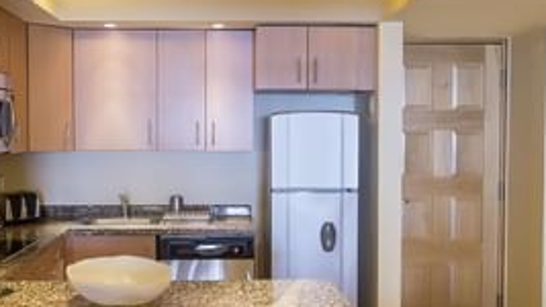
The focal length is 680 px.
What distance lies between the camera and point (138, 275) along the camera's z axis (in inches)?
85.7

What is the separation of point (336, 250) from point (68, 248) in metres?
1.69

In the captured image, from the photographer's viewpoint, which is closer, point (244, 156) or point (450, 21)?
point (450, 21)

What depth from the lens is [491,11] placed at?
12.6ft

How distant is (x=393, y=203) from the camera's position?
4253 mm

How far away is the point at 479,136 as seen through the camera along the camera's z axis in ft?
16.5

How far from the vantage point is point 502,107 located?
5022 mm

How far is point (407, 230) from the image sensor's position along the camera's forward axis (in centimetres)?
500

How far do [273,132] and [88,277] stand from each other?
2.32 metres

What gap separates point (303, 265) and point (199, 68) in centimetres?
144

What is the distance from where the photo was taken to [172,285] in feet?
8.16

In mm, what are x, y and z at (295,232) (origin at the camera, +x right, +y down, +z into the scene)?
(135, 503, 4337)

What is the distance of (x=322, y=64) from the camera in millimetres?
4327

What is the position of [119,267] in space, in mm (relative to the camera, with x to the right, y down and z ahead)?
(-510, 376, 2200)

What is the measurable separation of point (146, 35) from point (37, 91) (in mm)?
785

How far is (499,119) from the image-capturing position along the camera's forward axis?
5023 millimetres

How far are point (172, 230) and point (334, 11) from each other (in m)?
1.69

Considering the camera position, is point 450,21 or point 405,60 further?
point 405,60

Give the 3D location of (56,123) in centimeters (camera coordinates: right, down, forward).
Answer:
(-140, -19, 428)

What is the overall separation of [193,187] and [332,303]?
8.99 feet
